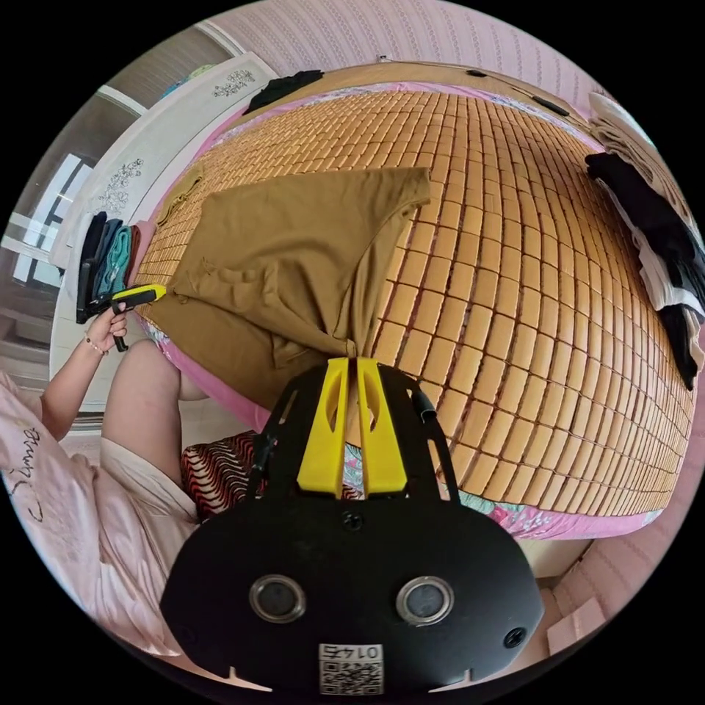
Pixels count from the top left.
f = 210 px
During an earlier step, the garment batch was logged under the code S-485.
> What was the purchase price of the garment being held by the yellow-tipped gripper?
The purchase price of the garment cannot be determined from the photo.
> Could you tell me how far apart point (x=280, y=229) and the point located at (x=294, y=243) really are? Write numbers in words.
four centimetres
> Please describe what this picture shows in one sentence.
A fisheye view shows a black gripper with yellow jaws holding a brown garment over a bed covered with a tiled mat, while a seated person at the left holds another yellow-tipped gripper and other folded clothing lies nearby.
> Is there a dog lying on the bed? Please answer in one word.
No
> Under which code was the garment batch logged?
The garment batch was logged under the code S-485.
